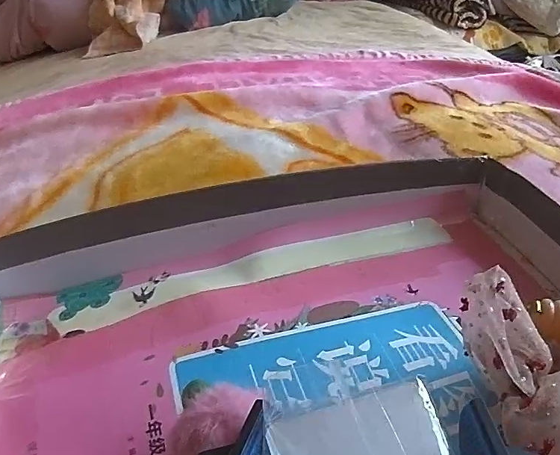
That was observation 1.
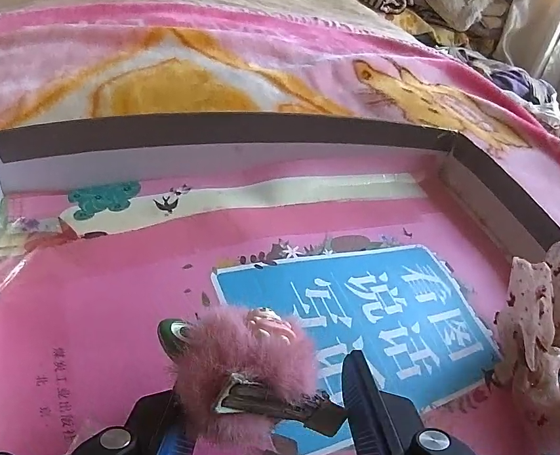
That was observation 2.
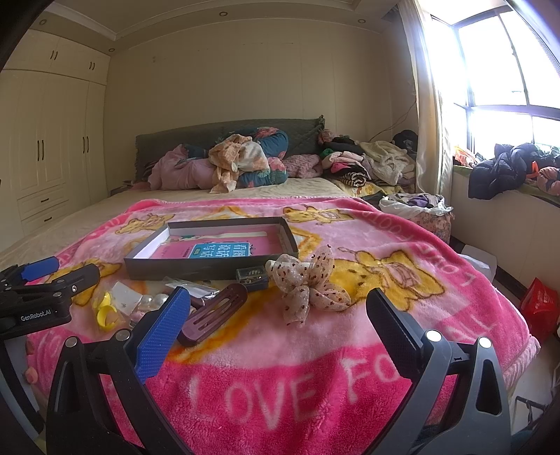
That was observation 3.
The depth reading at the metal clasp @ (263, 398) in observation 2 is 83mm.
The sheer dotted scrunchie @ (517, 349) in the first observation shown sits 134mm from the camera.
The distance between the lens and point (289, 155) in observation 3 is 2055mm.
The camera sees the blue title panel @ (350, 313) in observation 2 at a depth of 165mm.
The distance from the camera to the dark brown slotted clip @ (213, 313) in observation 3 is 240mm.
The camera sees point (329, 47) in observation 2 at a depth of 504mm.
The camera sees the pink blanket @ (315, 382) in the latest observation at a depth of 162mm.
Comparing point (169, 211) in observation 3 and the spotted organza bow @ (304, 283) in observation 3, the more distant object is point (169, 211) in observation 3.
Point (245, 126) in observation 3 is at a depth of 2075mm.
